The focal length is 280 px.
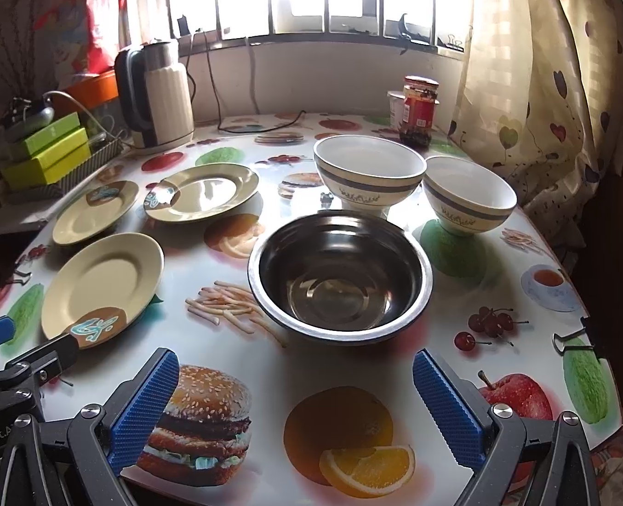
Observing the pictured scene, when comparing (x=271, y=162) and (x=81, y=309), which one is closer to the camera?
(x=81, y=309)

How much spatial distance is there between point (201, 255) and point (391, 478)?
242 mm

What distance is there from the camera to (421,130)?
1.551 feet

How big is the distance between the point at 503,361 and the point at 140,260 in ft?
1.089

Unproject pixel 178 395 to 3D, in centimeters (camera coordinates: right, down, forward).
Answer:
(-8.6, 9.3, 15.3)

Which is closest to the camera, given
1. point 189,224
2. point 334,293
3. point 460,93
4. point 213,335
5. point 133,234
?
point 213,335

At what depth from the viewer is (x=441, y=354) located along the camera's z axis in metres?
0.179

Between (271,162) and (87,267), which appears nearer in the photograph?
(87,267)

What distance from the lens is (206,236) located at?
0.912 ft

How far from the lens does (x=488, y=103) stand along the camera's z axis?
1.605ft

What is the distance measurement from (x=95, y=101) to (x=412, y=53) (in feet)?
2.637

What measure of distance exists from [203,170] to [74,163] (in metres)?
0.390

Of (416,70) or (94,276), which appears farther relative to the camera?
(416,70)

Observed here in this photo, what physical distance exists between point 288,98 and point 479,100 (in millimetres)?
485

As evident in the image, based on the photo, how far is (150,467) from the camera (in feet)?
0.369

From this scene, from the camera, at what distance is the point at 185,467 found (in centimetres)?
11.7

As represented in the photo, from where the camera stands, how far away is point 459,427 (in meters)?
0.067

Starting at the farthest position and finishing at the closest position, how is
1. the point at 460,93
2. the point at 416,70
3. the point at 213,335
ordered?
the point at 416,70
the point at 460,93
the point at 213,335

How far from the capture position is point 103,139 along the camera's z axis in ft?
1.690

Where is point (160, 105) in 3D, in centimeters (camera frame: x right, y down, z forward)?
(-29.0, -29.5, 44.4)

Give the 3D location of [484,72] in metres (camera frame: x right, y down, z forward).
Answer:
(0.403, -0.418, 0.459)

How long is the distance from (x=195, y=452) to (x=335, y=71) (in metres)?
0.778

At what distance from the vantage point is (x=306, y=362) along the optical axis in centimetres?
17.8
